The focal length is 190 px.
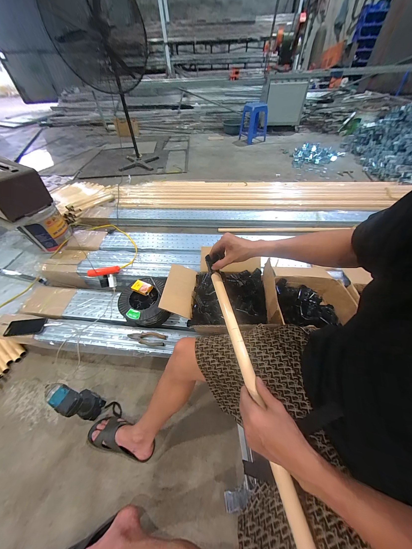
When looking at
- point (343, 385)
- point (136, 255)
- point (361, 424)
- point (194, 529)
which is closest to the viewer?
point (361, 424)

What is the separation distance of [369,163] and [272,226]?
1625 millimetres

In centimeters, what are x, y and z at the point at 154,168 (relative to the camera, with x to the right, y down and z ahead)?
(-60.6, -124.3, 222.4)

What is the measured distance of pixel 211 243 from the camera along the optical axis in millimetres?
1307

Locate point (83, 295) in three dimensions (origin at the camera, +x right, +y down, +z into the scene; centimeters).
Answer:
(-68.5, 11.2, 106.1)

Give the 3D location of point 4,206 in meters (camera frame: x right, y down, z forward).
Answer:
(-1.112, -0.375, 1.042)

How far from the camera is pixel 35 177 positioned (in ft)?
3.54

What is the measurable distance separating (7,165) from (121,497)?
5.394ft

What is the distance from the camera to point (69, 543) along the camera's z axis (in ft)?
1.83

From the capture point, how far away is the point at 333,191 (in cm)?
159.5

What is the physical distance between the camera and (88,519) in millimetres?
588

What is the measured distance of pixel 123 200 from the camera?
5.237ft

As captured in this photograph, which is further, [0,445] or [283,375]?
[0,445]

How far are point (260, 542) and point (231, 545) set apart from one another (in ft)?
1.33

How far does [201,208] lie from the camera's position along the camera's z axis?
1.56 metres

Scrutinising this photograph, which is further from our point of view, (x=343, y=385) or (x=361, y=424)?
(x=343, y=385)

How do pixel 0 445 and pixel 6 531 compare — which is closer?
pixel 6 531

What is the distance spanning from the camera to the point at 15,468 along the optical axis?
0.68 meters

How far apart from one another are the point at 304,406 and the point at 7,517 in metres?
1.01

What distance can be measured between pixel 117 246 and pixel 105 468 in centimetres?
111.1

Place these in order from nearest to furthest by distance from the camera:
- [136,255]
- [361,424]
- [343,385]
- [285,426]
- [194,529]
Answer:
[285,426]
[361,424]
[343,385]
[194,529]
[136,255]

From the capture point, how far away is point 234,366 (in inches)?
18.09

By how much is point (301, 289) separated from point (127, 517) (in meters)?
1.00
